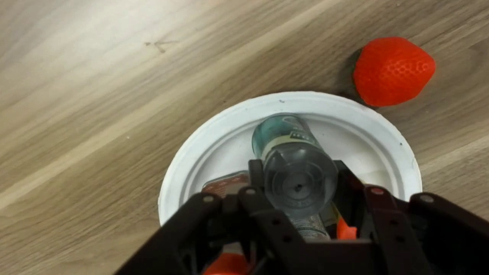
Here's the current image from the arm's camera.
Prompt: Suppose the planner mirrors the frame horizontally. Which side, right or left, holds the red strawberry seen at (394, 67)?
A. left
B. right
Response: A.

Prompt: If the white plate seen at (359, 138) is the target, which direction of camera turn would worsen the aim, right or left?
A. left
B. right
Response: A.

